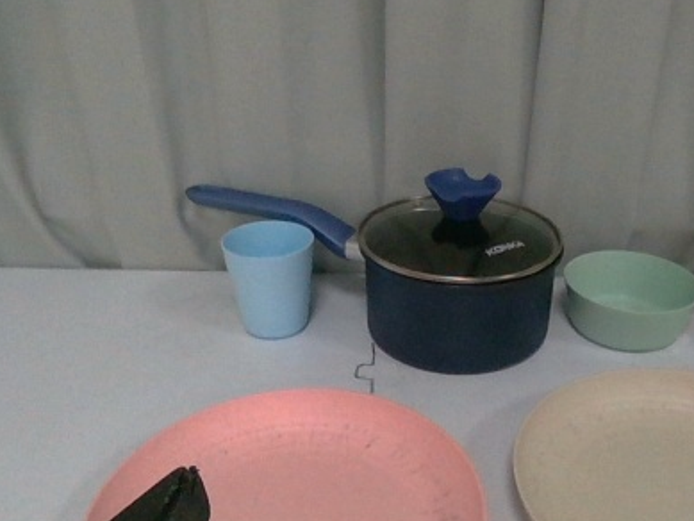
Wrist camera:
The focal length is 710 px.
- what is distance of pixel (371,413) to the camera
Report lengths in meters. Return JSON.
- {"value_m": 0.486}
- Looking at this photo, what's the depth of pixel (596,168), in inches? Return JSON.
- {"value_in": 24.7}
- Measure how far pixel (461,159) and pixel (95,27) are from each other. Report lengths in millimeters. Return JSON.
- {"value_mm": 314}
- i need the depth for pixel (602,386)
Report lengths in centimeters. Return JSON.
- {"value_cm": 49.8}
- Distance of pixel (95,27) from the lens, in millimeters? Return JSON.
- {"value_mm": 595}
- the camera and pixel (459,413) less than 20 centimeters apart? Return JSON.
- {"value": false}
